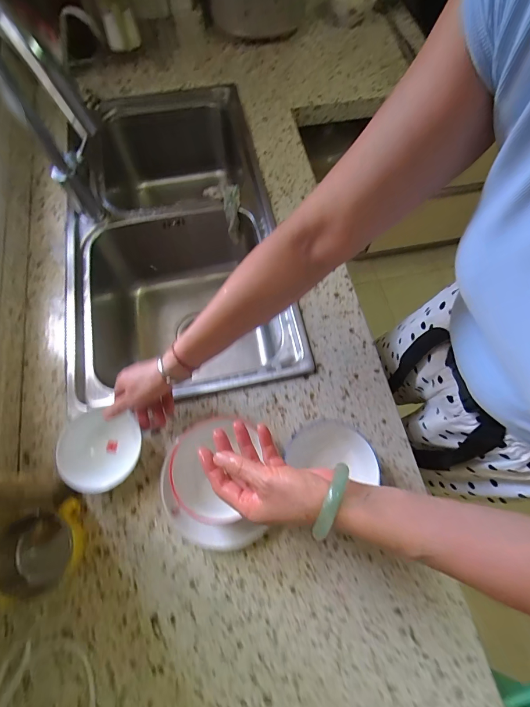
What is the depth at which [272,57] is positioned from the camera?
0.87 metres

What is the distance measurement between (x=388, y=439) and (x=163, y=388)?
344mm

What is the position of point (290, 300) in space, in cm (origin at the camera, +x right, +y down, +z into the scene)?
(3.0, -6.2, 39.6)

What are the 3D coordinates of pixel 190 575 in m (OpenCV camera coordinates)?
(-0.101, 0.299, 0.453)

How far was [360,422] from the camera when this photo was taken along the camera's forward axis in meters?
0.53

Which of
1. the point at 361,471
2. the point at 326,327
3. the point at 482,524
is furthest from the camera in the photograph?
the point at 326,327

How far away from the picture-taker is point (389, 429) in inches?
20.70

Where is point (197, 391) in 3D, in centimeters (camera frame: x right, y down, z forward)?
(-11.0, 6.2, 54.5)

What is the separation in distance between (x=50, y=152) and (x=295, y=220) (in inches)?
19.15

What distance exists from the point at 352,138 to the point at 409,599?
3.827ft

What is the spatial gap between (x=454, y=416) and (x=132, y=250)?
26.68 inches

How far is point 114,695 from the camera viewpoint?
40.7 centimetres

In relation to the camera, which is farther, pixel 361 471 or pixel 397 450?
pixel 397 450

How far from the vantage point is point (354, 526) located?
0.887ft

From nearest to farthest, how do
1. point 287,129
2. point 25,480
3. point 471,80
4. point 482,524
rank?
point 471,80 → point 482,524 → point 25,480 → point 287,129

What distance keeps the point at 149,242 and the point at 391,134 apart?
582mm

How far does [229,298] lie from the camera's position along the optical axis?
0.38 meters

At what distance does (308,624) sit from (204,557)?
0.521 ft

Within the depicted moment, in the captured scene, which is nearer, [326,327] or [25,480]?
[25,480]

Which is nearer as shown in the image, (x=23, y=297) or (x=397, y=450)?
(x=397, y=450)

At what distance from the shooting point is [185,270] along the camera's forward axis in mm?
813

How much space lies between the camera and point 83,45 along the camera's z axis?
0.67m

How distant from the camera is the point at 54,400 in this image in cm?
53.6
